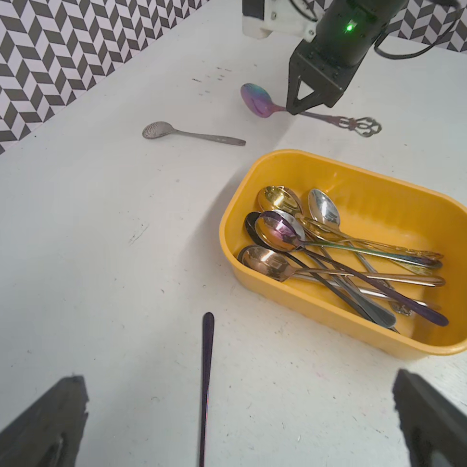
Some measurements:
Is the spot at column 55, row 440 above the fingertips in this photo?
no

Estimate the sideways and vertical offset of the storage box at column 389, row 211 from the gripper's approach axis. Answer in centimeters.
18.8 to the right, 8.9 down

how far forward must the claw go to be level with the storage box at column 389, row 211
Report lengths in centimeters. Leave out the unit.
26.2

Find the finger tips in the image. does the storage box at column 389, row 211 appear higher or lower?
higher

